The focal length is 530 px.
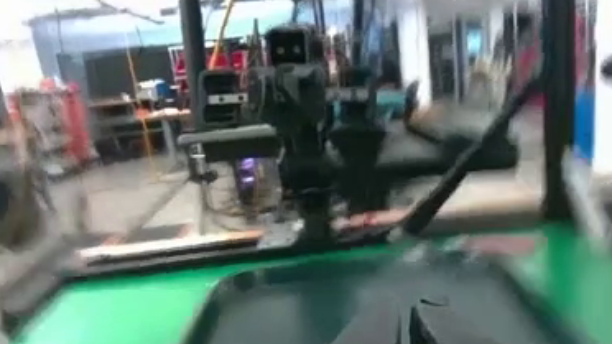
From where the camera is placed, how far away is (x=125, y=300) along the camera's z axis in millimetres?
738

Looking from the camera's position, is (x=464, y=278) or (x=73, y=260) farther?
(x=73, y=260)

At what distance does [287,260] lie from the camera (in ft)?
2.588

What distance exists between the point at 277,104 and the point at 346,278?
24.0 centimetres

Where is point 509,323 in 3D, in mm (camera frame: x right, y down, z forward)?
(203, 151, 504)

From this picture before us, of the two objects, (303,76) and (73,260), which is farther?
(73,260)

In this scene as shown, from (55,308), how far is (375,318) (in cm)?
75.9

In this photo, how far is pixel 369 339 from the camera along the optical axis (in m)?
0.079

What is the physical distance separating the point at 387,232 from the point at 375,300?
212mm

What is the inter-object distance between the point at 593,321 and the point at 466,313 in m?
0.124

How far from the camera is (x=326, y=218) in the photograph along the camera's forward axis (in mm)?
789

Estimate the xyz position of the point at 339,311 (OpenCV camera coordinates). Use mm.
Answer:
(39, 158, 591)

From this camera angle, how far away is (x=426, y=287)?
62.3 cm

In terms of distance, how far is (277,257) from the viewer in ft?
2.636

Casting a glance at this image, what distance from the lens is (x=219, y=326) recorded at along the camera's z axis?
0.599 meters

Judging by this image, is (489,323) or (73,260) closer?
(489,323)

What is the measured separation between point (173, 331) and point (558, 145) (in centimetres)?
63.8

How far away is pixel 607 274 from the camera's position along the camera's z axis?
59.1cm

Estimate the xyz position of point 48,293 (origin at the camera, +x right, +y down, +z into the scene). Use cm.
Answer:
(-36.8, 17.6, 78.5)

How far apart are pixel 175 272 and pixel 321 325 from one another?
0.336 metres

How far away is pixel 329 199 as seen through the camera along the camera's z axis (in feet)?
2.588
